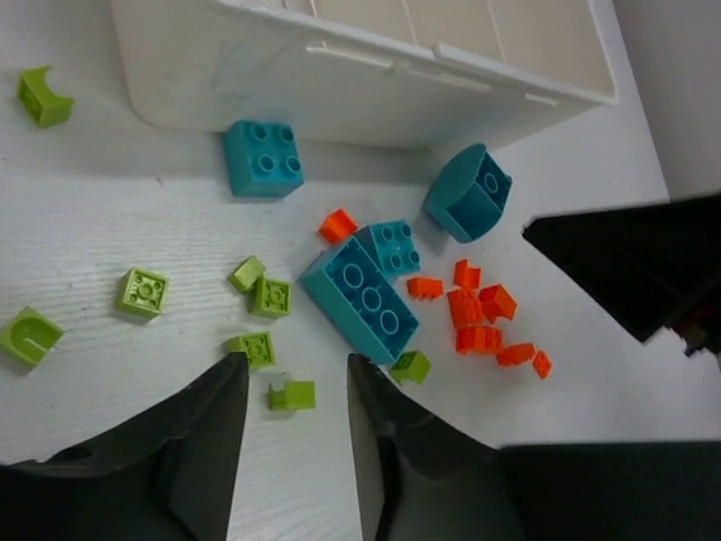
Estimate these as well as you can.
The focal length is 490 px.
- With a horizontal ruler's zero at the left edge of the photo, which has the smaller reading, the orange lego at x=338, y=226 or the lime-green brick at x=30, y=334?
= the lime-green brick
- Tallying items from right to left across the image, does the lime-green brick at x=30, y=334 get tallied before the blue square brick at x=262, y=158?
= no
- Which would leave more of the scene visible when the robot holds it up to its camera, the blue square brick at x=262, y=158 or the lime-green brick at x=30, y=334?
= the lime-green brick
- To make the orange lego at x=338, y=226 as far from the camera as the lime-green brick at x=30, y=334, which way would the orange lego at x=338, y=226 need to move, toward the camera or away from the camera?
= toward the camera
